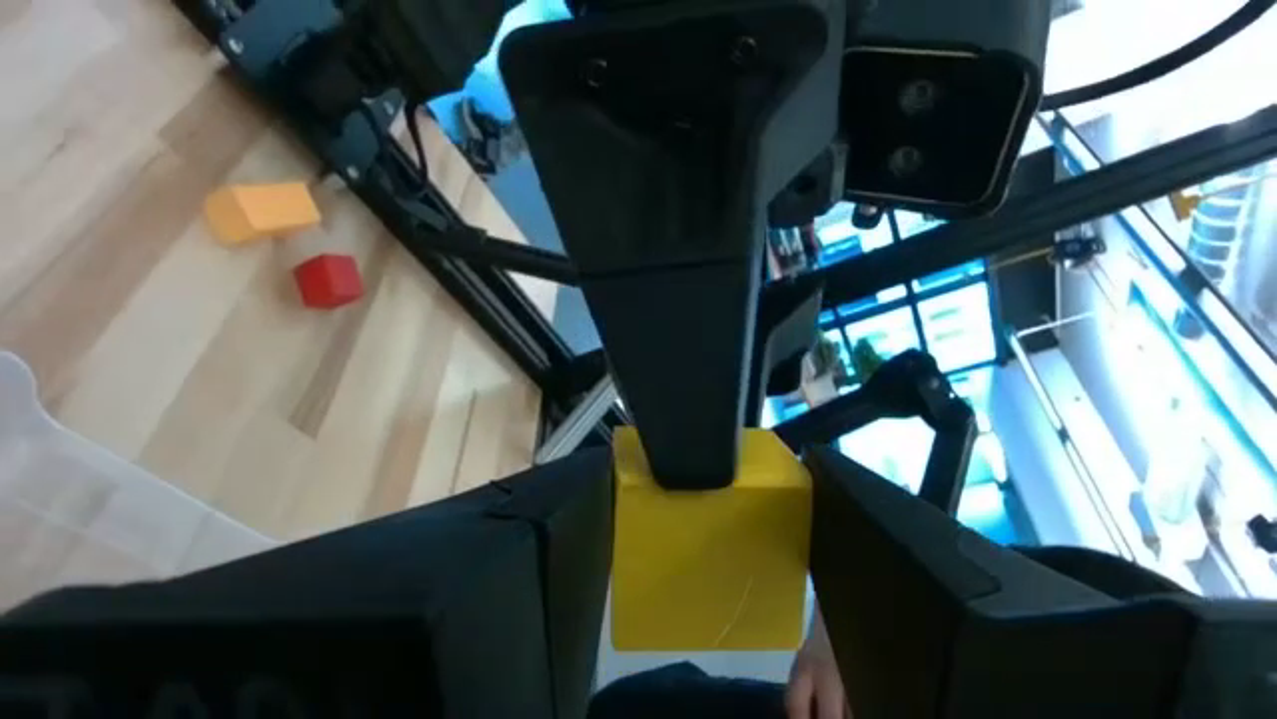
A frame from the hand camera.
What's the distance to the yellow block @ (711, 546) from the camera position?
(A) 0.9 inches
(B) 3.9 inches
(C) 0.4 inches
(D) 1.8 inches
(B)
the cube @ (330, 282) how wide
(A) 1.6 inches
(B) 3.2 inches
(A)
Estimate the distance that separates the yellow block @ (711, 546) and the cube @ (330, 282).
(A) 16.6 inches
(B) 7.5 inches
(A)
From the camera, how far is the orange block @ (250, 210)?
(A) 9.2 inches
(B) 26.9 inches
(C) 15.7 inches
(C)
